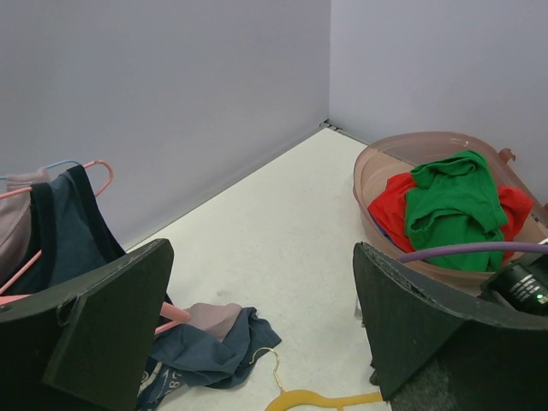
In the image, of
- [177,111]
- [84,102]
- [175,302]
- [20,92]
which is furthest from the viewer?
[177,111]

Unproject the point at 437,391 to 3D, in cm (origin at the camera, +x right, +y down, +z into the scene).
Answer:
(3.6, 4.0, 7.4)

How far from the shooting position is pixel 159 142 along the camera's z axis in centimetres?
76.2

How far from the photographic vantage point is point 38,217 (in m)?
0.35

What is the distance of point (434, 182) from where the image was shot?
66.7 centimetres

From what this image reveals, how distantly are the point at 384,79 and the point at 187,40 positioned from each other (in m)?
0.53

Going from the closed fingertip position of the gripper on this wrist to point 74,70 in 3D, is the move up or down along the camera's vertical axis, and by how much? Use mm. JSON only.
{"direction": "up", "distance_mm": 258}

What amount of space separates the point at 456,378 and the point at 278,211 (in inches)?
30.94

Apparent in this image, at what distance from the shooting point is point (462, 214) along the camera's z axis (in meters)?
0.60

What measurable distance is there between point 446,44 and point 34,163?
88.4cm

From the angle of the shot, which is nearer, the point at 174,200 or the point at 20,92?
the point at 20,92

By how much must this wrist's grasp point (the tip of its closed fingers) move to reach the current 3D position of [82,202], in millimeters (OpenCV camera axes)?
(-215, -25, 238)

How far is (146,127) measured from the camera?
2.371 ft

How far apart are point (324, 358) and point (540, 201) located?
62.0 centimetres

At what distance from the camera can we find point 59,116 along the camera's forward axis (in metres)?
0.60

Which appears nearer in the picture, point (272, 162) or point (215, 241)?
point (215, 241)

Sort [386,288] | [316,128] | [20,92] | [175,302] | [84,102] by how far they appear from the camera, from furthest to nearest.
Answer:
[316,128] → [175,302] → [84,102] → [20,92] → [386,288]

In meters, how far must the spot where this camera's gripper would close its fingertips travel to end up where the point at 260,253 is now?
0.62

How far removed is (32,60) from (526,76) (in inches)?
35.55

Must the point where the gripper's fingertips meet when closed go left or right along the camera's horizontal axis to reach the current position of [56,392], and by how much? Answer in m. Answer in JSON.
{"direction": "left", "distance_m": 0.043}

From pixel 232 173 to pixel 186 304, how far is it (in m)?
0.41

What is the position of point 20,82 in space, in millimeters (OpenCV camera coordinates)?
(-408, -205, 538)

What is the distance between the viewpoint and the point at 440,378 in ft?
0.23

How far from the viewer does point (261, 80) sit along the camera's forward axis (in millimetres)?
870

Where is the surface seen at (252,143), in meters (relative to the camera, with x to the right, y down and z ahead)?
(-0.057, -0.188, 0.960)

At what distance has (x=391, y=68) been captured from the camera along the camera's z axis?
87.3cm
